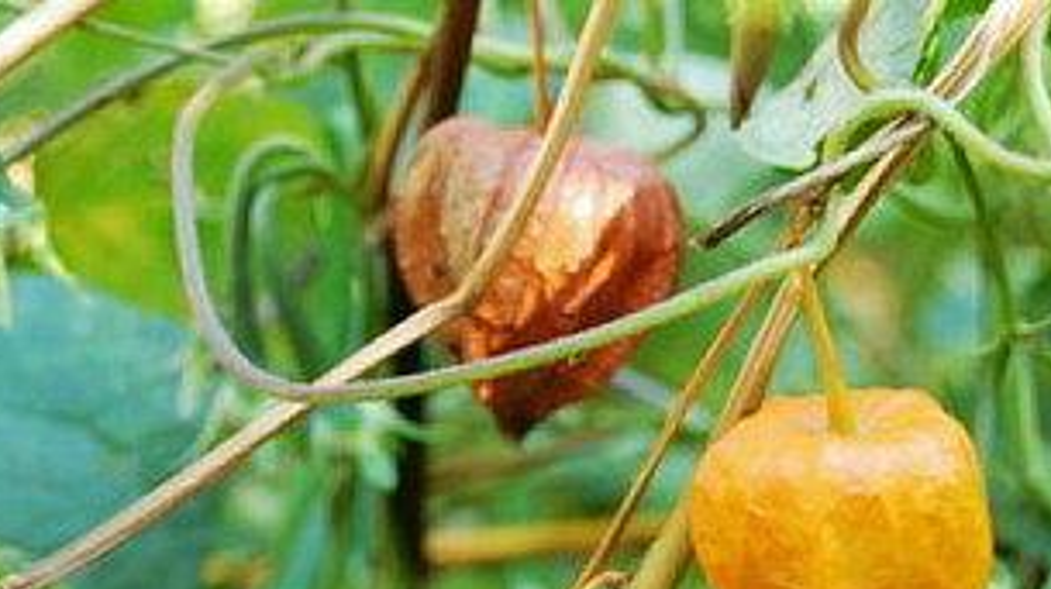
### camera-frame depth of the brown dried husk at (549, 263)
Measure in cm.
73.6 cm

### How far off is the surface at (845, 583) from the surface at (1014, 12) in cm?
9.8 cm

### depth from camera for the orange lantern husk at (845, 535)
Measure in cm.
64.8 cm

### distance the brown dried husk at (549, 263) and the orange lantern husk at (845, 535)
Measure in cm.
11.0 cm

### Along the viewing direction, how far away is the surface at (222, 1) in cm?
90.9 cm

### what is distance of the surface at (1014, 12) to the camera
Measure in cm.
68.5 cm

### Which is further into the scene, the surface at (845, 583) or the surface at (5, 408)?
the surface at (5, 408)

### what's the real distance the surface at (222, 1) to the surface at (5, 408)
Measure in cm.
9.4 cm

